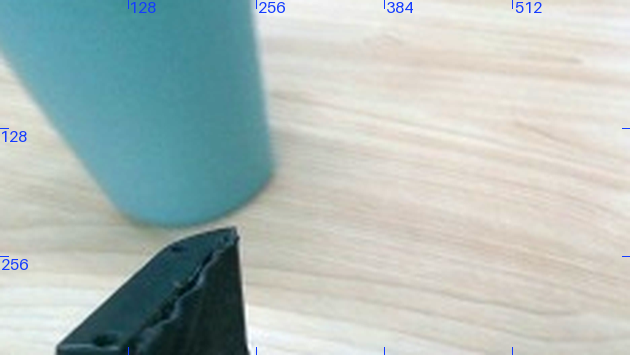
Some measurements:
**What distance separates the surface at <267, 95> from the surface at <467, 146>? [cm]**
10.2 cm

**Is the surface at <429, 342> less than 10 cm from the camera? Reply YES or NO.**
NO

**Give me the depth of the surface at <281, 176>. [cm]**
24.8 cm

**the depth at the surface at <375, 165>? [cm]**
24.5 cm

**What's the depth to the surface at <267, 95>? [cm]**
29.3 cm

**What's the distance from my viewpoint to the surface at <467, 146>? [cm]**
24.6 cm

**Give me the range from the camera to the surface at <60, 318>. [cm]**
21.1 cm

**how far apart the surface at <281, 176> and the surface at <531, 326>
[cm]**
11.9 cm

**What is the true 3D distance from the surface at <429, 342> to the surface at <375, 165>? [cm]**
8.7 cm

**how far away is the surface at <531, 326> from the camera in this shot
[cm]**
17.8 cm

